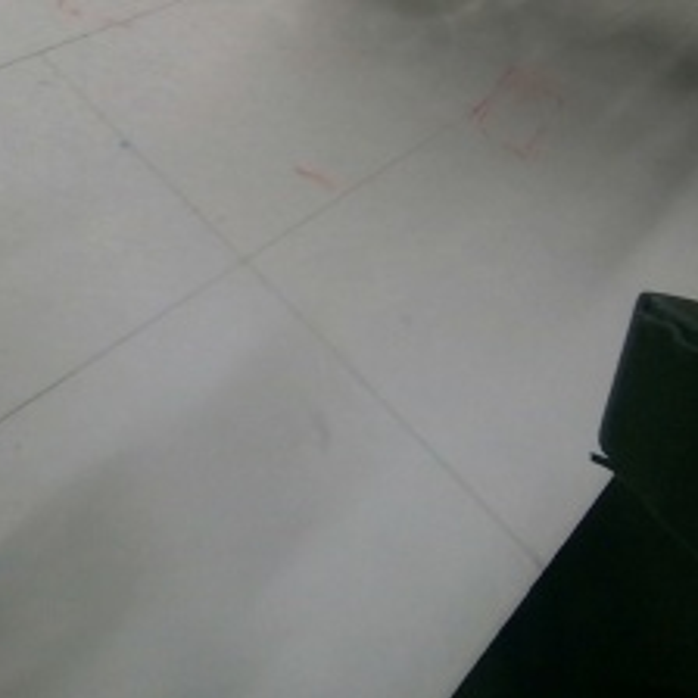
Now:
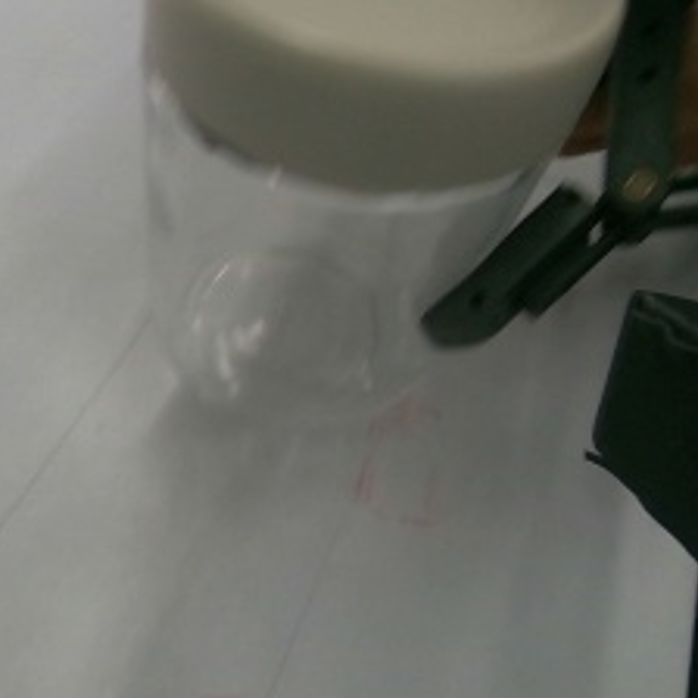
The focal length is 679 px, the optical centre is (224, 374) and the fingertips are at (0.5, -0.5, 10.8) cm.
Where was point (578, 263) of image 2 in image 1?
out of view
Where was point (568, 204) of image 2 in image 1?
out of view
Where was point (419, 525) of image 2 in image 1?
[517, 153]
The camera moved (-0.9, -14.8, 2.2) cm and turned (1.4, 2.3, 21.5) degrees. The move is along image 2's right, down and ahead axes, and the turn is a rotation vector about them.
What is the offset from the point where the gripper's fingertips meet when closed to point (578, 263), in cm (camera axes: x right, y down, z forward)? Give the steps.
Match in image 1: out of view, so can't triangulate
Depth ≈ 16.0 cm
Right of the camera = (x - centre x) × depth / focal length = (578 - 224) × 16.0 / 679 = 8.3 cm
Down from the camera = (y - centre y) × depth / focal length = (263 - 374) × 16.0 / 679 = -2.6 cm
From the fingertips = (right, down, depth) - fingertips = (8.3, -2.6, 16.0) - (0.5, -0.5, 10.8) = (7.8, -2.1, 5.2) cm
Between the fingers? no
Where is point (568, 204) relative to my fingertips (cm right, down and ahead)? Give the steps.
Match in image 1: out of view, so can't triangulate
Depth ≈ 15.9 cm
Right of the camera = (x - centre x) × depth / focal length = (568 - 224) × 15.9 / 679 = 8.1 cm
Down from the camera = (y - centre y) × depth / focal length = (204 - 374) × 15.9 / 679 = -4.0 cm
From the fingertips = (right, down, depth) - fingertips = (8.1, -4.0, 15.9) - (0.5, -0.5, 10.8) = (7.6, -3.5, 5.1) cm
Between the fingers? no
